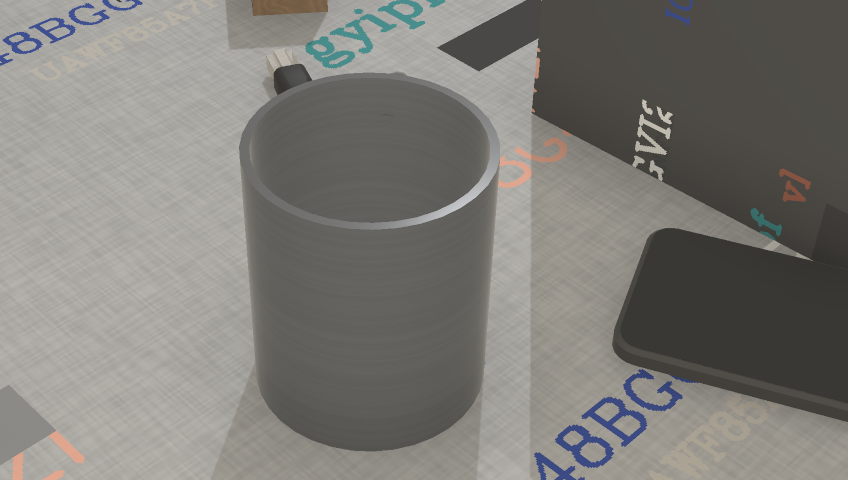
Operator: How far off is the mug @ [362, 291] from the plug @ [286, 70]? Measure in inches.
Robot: about 8.2 inches
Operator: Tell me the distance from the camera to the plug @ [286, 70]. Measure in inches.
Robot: about 23.1 inches
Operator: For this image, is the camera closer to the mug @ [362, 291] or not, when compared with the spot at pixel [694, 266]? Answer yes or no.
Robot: yes
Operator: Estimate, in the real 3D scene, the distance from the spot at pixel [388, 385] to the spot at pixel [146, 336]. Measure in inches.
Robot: about 4.1 inches
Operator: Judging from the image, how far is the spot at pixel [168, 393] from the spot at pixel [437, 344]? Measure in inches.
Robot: about 3.9 inches
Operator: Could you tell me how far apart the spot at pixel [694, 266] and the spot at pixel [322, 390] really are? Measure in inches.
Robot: about 6.1 inches
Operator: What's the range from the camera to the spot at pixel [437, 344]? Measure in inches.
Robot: about 16.7 inches
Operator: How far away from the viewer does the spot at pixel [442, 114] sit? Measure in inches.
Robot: about 17.4 inches
